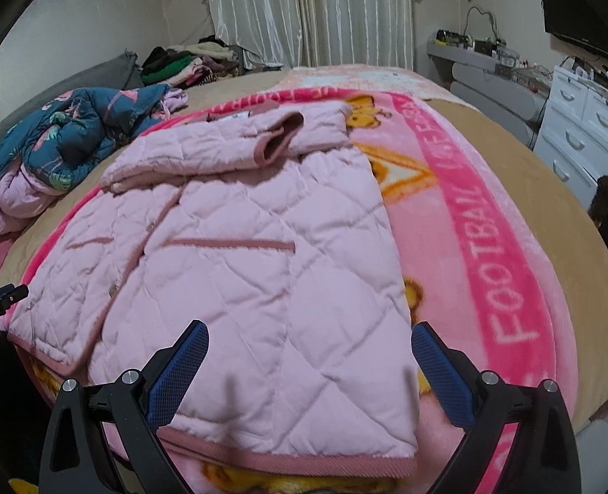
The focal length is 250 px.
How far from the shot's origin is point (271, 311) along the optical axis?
17.1 centimetres

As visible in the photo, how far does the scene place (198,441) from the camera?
114 millimetres

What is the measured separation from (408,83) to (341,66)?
0.695 meters

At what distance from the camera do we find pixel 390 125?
46.5 cm

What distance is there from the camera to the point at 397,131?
17.35 inches

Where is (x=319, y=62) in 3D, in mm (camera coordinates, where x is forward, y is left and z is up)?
(2138, -155, 1958)

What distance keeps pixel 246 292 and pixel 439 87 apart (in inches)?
46.21

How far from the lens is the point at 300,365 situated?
0.140 m

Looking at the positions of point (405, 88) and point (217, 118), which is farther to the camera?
point (405, 88)

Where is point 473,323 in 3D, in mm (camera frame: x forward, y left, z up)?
(169, -142, -64)

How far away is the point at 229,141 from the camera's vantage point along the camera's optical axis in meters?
0.334

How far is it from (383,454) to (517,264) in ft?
0.778

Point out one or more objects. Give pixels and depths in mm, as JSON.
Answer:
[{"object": "pink blanket", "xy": [496, 240], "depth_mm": 226}]

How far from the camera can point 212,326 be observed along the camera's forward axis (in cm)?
16.1

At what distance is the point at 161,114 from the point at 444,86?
2.736 metres

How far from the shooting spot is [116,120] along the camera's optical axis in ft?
2.271

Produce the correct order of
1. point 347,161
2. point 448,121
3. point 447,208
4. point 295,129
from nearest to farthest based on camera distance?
point 447,208 < point 347,161 < point 295,129 < point 448,121

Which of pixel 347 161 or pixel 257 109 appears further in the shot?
pixel 257 109
